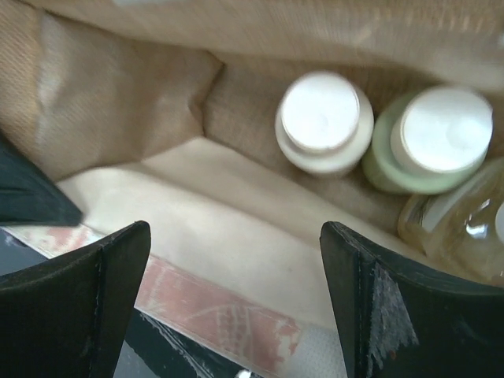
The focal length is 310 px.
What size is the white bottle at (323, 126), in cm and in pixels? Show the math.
Physical span ≈ 6.9 cm
Endpoints: (302, 169), (346, 80)
Span in the image = √((346 - 302)² + (169 - 80)²) = 99 px
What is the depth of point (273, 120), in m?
0.351
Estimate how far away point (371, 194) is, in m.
0.325
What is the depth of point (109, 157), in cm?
26.0
